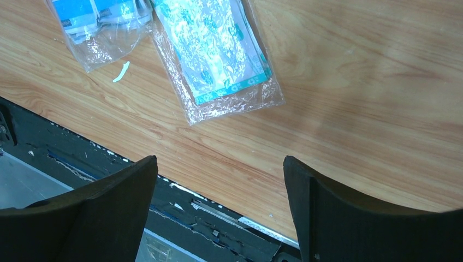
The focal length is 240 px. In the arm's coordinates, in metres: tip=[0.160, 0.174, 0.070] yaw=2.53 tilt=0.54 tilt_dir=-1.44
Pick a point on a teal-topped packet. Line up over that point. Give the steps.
Teal-topped packet: pixel (216, 63)
Spot straight below the gripper: (248, 124)
Offset right in the image ≈ -0.023 m
Offset up in the image ≈ 0.050 m
Image right, in the arm's axes = (cos(yaw), sin(yaw)) = (cos(2.53), sin(2.53)) = (-0.819, 0.574)
Image up, in the arm's axes = (-sin(yaw), cos(yaw)) = (-0.574, -0.819)
Move = offset right × image right + offset up × image up = -0.023 × (-0.819, 0.574) + 0.050 × (-0.574, -0.819) = (-0.010, -0.054) m
New position = tip + move = (0.160, 0.174) + (-0.010, -0.054) = (0.150, 0.120) m
Length of the move = √((-0.010)² + (-0.054)²) = 0.055 m
Lined up already (within 0.02 m)? 0.055 ≥ 0.02, so no
